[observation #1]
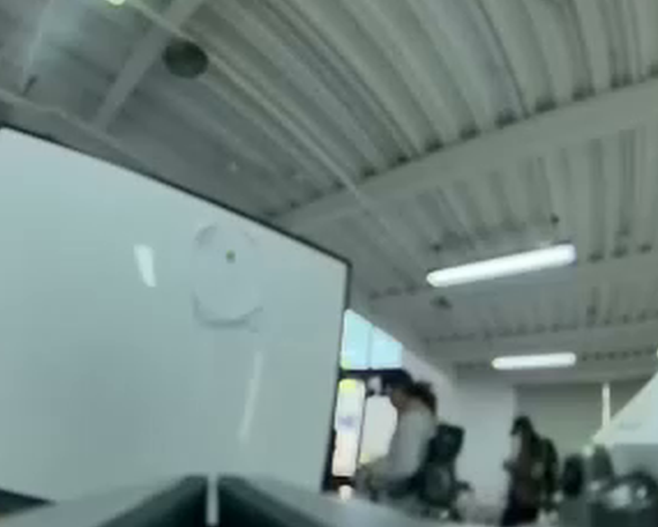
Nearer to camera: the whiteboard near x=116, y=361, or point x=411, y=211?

The whiteboard near x=116, y=361

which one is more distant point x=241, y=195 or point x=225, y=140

Point x=241, y=195

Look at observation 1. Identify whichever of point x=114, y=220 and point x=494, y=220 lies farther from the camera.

Point x=494, y=220

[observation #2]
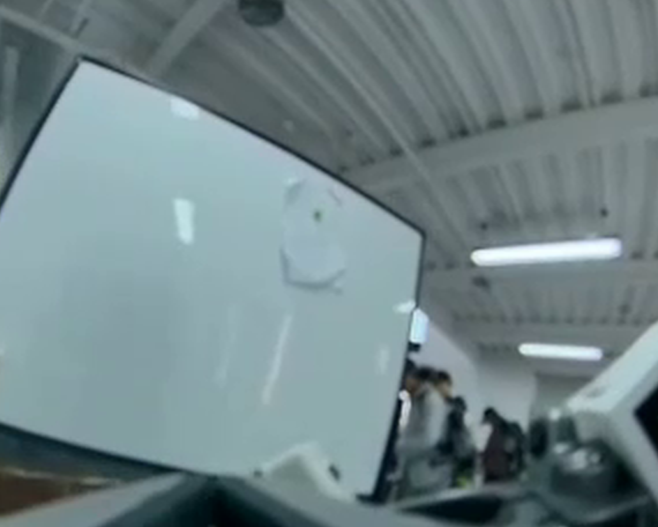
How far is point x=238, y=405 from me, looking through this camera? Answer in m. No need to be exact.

Roughly 0.8 m

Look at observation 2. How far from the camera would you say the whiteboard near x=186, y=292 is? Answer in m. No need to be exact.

Roughly 0.7 m

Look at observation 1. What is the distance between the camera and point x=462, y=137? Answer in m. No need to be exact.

Roughly 2.3 m

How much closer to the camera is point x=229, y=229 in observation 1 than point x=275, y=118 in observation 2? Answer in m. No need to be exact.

1.5 m

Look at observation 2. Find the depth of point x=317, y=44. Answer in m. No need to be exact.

Roughly 1.7 m

